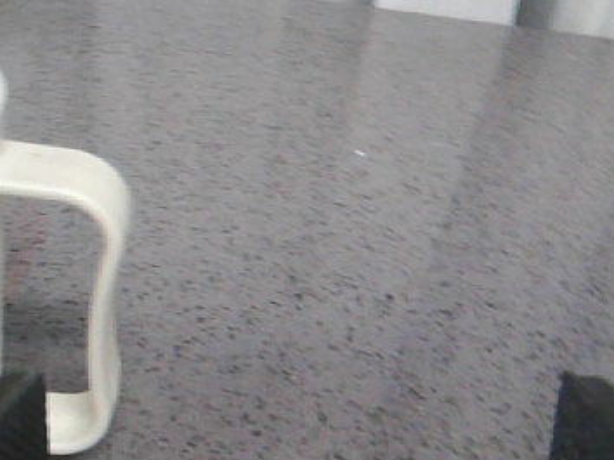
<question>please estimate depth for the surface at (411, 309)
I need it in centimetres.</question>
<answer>It's about 29.5 centimetres away.</answer>
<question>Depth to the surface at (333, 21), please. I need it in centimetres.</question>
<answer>I'd say 52.9 centimetres.</answer>
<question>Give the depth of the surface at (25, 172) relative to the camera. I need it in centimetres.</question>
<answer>That's 16.9 centimetres.</answer>
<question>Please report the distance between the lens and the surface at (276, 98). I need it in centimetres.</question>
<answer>42.3 centimetres or so.</answer>
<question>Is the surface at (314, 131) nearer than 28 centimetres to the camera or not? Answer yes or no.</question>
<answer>no</answer>
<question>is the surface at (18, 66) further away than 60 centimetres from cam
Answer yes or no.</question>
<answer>no</answer>
